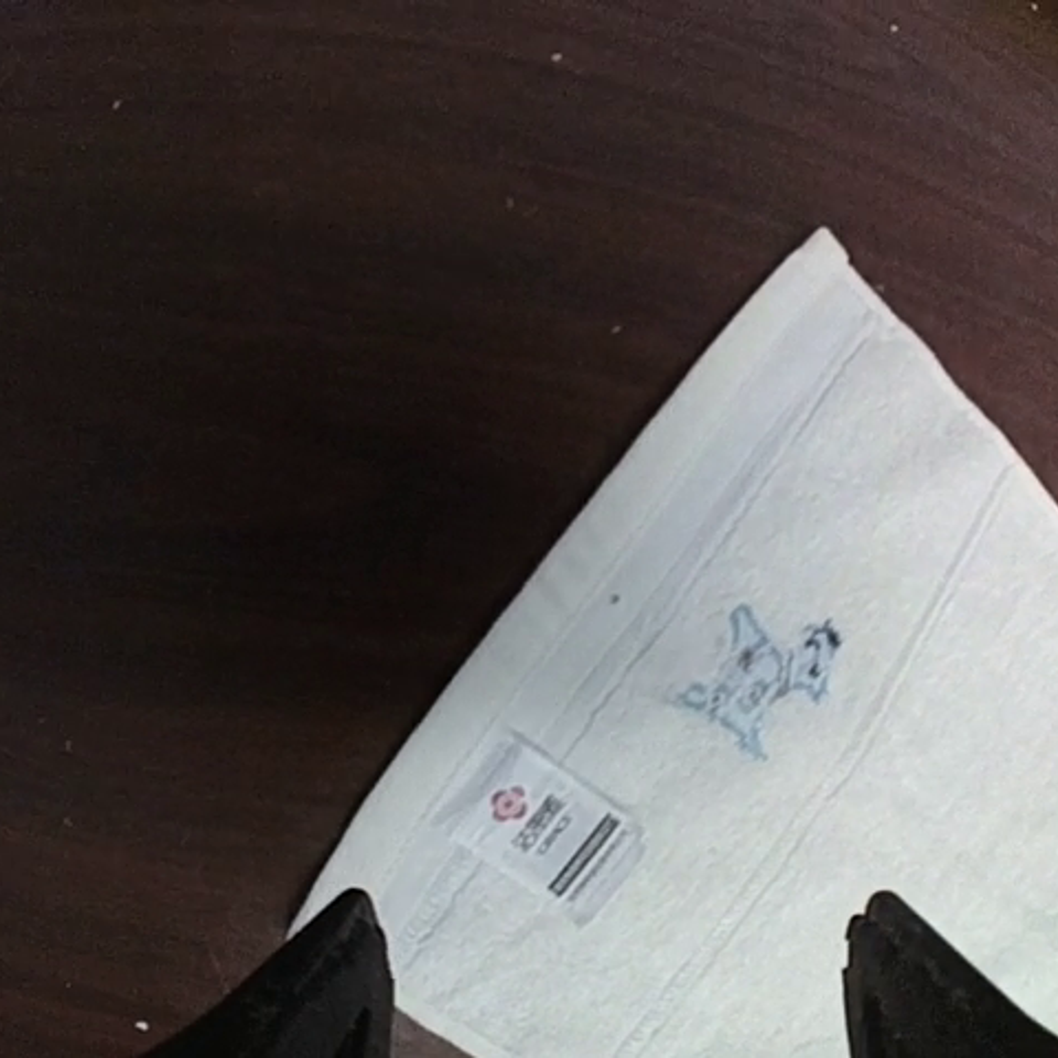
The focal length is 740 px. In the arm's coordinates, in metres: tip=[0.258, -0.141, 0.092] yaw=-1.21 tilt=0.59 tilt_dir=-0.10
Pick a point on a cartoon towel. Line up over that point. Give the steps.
Cartoon towel: pixel (821, 666)
Where the gripper would land: (519, 798)
Gap right in the image ≈ 0.083 m
Gap up in the image ≈ 0.031 m
Image right, in the arm's axes = (cos(yaw), sin(yaw)) = (cos(-1.21), sin(-1.21)) = (0.353, -0.936)
Image up, in the arm's axes = (-sin(yaw), cos(yaw)) = (0.936, 0.353)
Move = gap right × image right + gap up × image up = 0.083 × (0.353, -0.936) + 0.031 × (0.936, 0.353) = (0.058, -0.067) m
New position = tip + move = (0.258, -0.141) + (0.058, -0.067) = (0.316, -0.208) m
Distance to move = √(0.058² + (-0.067)²) = 0.089 m
Lined up to begin with (within 0.02 m)? 0.089 ≥ 0.02, so no
